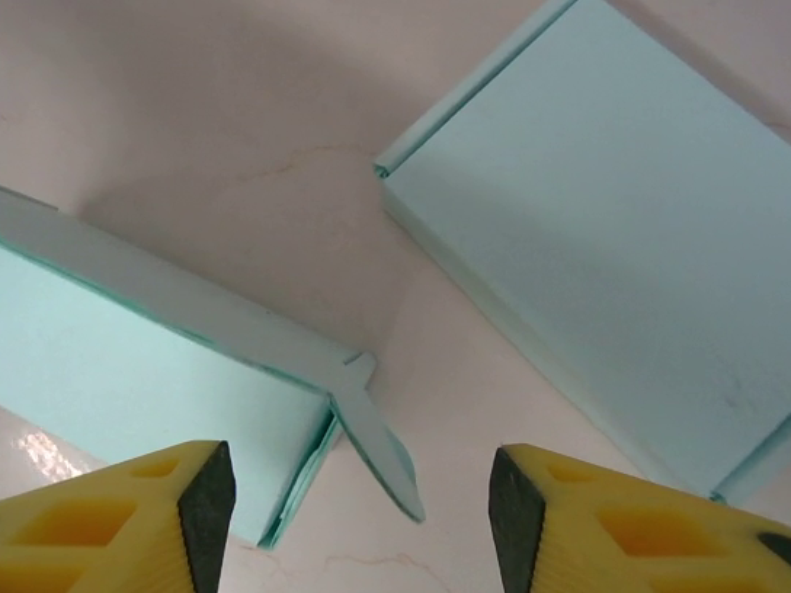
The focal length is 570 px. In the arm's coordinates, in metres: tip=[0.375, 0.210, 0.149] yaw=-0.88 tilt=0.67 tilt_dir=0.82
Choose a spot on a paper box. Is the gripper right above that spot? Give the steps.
Paper box: at (121, 352)
Where the gripper would land: (395, 418)
Error right in the image ≈ -0.058 m
Error up in the image ≈ 0.019 m
Image right, in the arm's axes = (cos(yaw), sin(yaw)) = (cos(-0.88), sin(-0.88)) = (0.637, -0.771)
Image up, in the arm's axes = (-sin(yaw), cos(yaw)) = (0.771, 0.637)
Move = error right * image right + error up * image up = -0.058 * (0.637, -0.771) + 0.019 * (0.771, 0.637) = (-0.022, 0.057) m
Goal = tip + move = (0.375, 0.210) + (-0.022, 0.057) = (0.353, 0.267) m
Length of the move = sqrt((-0.022)^2 + 0.057^2) = 0.061 m
Lined up (within 0.02 m)? 0.061 >= 0.02, so no
